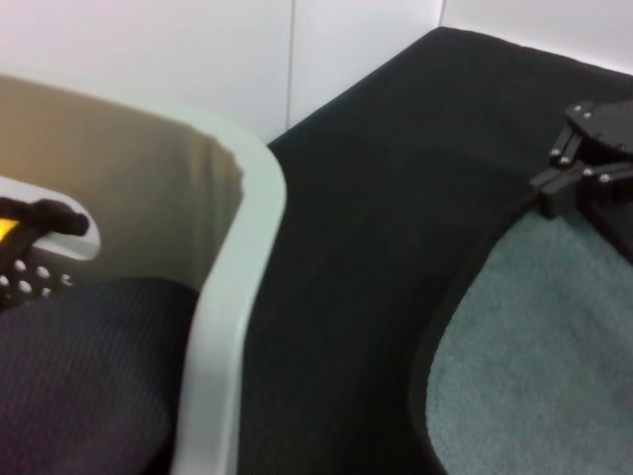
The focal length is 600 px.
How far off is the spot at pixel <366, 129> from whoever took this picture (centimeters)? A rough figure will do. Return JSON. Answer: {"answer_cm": 60}
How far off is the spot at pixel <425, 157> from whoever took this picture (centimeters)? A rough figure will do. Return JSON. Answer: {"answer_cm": 56}
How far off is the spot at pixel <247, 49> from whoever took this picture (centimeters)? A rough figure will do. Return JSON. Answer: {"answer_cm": 47}
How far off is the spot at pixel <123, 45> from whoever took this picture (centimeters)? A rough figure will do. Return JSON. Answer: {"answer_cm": 35}
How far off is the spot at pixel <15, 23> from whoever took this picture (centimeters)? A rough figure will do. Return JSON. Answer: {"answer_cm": 29}
